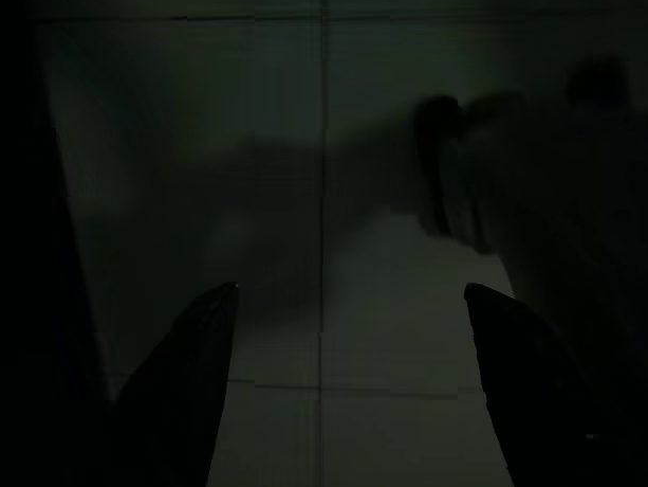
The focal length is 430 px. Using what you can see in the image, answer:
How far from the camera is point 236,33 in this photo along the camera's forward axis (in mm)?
527

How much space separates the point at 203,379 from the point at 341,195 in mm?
514

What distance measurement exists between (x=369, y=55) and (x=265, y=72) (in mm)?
130

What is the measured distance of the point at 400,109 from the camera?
21.35 inches

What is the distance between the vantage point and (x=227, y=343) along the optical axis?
3.89 inches

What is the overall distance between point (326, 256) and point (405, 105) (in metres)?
0.230

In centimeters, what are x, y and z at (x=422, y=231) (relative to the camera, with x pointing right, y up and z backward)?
(13.6, 1.7, -59.4)

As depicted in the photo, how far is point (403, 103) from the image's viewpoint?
1.770 ft

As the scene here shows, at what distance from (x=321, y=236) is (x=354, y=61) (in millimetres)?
231

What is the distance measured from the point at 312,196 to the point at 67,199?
0.353 m

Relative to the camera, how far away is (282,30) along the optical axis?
0.522 m

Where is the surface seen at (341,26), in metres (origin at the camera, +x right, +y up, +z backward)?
(0.022, 0.259, -0.515)

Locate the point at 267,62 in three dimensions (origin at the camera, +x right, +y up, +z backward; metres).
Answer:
(-0.069, 0.224, -0.535)

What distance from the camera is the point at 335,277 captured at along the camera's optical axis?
0.630 m

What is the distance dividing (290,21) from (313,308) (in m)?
0.389

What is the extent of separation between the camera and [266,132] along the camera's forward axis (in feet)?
1.854

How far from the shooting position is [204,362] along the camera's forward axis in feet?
0.271

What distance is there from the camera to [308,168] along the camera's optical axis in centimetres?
57.6
